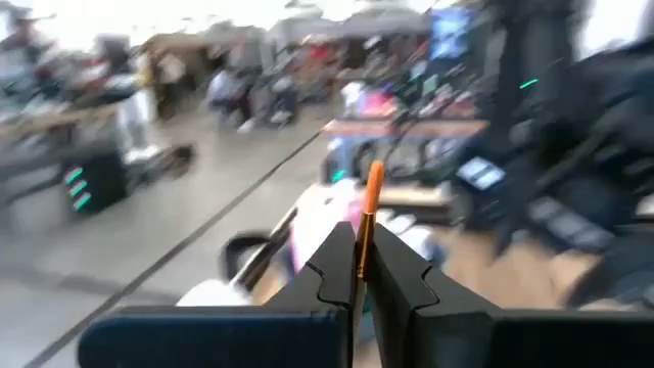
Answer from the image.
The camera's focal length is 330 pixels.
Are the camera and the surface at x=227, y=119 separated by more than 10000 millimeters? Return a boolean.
false
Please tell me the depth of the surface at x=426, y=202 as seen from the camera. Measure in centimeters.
72.2 centimeters from the camera.
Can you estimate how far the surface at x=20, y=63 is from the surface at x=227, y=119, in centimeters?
Roughly 250.2 centimeters in a straight line.
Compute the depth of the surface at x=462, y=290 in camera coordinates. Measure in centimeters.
6.4 centimeters or so.
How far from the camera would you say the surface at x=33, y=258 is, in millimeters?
About 2301 millimeters.
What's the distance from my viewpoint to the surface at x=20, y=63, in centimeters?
I'd say 311.8 centimeters.
